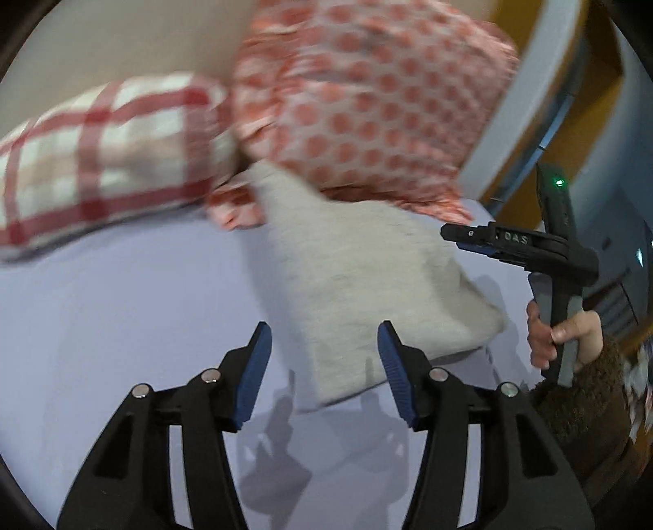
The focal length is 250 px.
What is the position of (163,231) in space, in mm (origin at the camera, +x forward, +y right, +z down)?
(251, -191, -43)

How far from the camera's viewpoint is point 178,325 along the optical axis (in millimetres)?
201

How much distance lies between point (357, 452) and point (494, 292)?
1.159ft

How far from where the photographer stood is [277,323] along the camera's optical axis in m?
0.236

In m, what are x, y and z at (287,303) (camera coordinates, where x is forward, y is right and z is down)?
(0.253, -0.038, 0.037)

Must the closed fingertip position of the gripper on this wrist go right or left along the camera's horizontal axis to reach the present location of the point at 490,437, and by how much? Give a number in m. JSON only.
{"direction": "right", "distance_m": 0.052}

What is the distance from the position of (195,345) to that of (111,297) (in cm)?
10.9

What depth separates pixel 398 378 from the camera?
0.287 ft

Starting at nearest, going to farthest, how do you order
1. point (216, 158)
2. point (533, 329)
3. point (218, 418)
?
1. point (218, 418)
2. point (533, 329)
3. point (216, 158)

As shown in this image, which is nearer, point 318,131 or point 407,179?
point 318,131

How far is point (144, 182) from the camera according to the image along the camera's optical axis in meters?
0.218

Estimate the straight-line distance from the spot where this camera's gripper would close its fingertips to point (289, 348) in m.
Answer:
0.107

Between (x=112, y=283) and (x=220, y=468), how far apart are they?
253 millimetres

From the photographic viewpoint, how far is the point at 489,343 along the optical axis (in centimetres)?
29.6

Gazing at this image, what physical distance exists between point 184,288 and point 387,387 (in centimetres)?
22.7

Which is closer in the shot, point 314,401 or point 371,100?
point 314,401

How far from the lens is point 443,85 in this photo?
0.869 feet

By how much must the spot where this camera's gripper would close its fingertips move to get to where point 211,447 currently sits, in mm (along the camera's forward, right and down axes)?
(-84, -29, 11)

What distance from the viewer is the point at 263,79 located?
250 mm

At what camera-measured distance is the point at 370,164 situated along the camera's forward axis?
341 mm

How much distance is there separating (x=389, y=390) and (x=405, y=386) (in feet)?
0.553

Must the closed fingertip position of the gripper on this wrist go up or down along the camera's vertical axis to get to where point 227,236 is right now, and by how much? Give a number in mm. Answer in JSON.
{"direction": "up", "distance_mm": 72}

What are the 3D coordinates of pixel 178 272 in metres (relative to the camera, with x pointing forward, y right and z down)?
(0.232, -0.155, 0.005)

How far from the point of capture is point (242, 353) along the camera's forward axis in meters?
0.091

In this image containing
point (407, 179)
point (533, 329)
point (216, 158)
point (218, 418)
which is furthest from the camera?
point (407, 179)

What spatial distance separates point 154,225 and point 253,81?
221 mm
